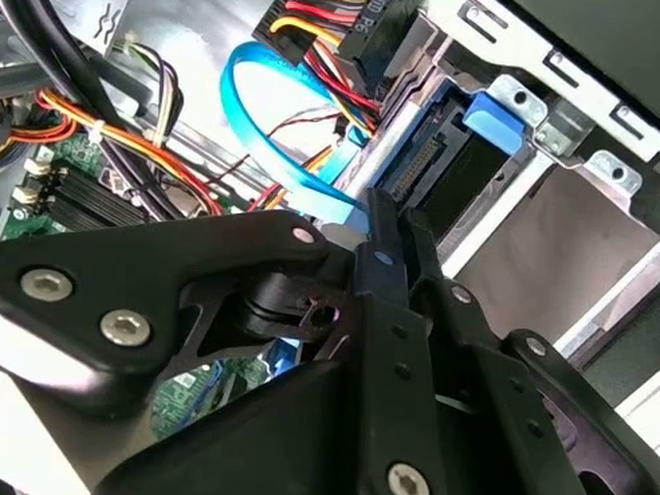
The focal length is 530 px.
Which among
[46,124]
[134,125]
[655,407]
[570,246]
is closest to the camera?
[570,246]

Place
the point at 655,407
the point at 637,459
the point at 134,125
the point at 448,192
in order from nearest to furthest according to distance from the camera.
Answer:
the point at 637,459 < the point at 448,192 < the point at 134,125 < the point at 655,407

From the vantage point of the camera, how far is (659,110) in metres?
0.125

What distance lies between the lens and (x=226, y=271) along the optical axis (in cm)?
9.5

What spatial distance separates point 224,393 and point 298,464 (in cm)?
27.4

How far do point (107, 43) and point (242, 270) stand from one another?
0.622ft

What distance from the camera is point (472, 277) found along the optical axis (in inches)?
12.02

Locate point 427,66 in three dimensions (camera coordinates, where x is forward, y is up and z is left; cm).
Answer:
(16.5, 5.6, -3.0)

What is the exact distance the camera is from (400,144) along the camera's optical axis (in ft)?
0.526

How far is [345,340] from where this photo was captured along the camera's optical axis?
9.5cm

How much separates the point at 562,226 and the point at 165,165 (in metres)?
0.176

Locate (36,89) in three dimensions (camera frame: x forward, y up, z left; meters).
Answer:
(0.267, 0.078, 0.144)

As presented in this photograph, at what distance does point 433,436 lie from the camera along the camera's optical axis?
72 millimetres

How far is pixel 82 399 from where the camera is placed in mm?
69

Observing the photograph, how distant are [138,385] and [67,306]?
0.014 m

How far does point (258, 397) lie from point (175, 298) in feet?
0.065

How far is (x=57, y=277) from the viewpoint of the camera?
7.5cm

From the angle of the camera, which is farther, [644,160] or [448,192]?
[448,192]

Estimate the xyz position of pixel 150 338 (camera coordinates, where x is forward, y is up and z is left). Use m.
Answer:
(0.073, -0.012, 0.024)

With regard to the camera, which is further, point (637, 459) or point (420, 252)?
point (420, 252)

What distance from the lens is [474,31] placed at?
12.6cm

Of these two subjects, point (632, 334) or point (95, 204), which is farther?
point (95, 204)
